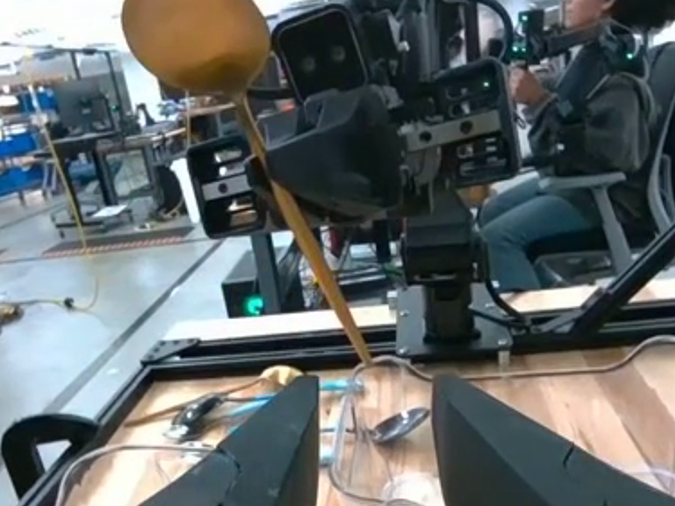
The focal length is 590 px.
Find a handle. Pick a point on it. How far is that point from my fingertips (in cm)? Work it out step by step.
Where the fingertips would meet: pixel (381, 404), depth ≈ 11.0 cm
Handle: pixel (45, 429), depth ≈ 57.3 cm
Ahead = object depth − fingertip depth = 57.3 − 11.0 = 46.3 cm
Right of the fingertips ≈ -28.8 cm
Down from the fingertips ≈ 10.7 cm
Total distance = √(ahead² + right² + down²) = √(46.3² + (-28.8)² + 10.7²) = 55.6 cm
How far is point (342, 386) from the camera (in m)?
0.634
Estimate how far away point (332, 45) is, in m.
0.311
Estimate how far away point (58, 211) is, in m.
5.603
